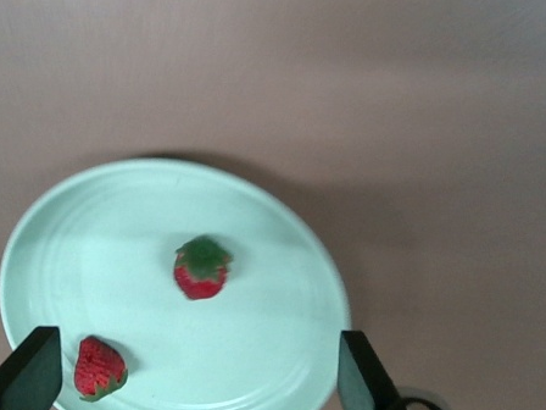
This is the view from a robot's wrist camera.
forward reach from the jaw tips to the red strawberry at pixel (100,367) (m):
0.113
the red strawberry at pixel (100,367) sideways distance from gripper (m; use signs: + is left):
+0.068
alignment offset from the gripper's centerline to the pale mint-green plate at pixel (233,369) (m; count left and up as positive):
(-0.012, -0.067)
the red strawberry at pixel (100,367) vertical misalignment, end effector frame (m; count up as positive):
-0.061
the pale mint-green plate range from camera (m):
0.292
